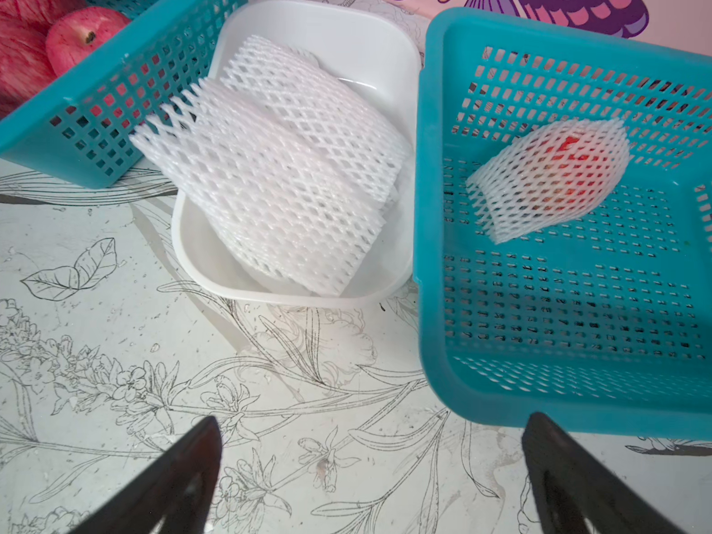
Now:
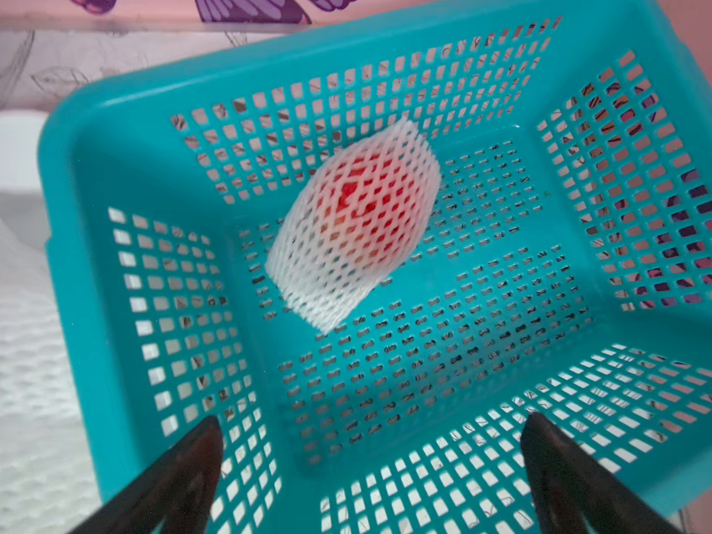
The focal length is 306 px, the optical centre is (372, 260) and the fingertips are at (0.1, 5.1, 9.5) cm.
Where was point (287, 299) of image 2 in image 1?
[487, 201]
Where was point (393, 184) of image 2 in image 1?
[602, 151]
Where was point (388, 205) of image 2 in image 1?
[595, 163]
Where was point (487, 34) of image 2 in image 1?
[699, 87]
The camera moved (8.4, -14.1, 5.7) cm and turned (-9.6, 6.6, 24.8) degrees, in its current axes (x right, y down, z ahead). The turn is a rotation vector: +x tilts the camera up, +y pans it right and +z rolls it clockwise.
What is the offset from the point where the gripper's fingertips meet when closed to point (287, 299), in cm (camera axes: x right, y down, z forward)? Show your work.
Match in image 1: (487, 201)
Lens distortion: small
With the camera's turn undone = (487, 201) rotated by (9.6, -6.6, -24.8) degrees = (408, 112)
Disparity in y = 112 - 299 = -187 px
Pixels from centre = 112 - 260 = -148 px
Depth = (focal length * move down - pixels from centre * move ahead) / disparity = (306 * (-14.1) - (-148) * 5.7) / (-187) = (-4314.6 - (-843.6)) / (-187) = -3471 / (-187) = 18.6 cm
Right of the camera ≈ -5.1 cm
Down from the camera ≈ 2.2 cm
Offset = (right, down, depth) - fingertips = (-5.1, 2.2, 18.6) - (0.1, 5.1, 9.5) = (-5.2, -2.9, 9.1) cm
Between the fingers? no
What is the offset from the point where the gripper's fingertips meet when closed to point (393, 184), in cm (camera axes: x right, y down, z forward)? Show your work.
Match in image 1: (602, 151)
Lens distortion: small
With the camera's turn undone = (602, 151) rotated by (9.6, -6.6, -24.8) degrees = (494, 15)
Disparity in y = 15 - 184 = -169 px
Pixels from centre = 15 - 260 = -245 px
Depth = (focal length * move down - pixels from centre * move ahead) / disparity = (306 * (-14.1) - (-245) * 5.7) / (-169) = (-4314.6 - (-1396.5)) / (-169) = -2918.1 / (-169) = 17.3 cm
Right of the camera ≈ 1.2 cm
Down from the camera ≈ -4.0 cm
Offset = (right, down, depth) - fingertips = (1.2, -4.0, 17.3) - (0.1, 5.1, 9.5) = (1.1, -9.1, 7.8) cm
Between the fingers? no
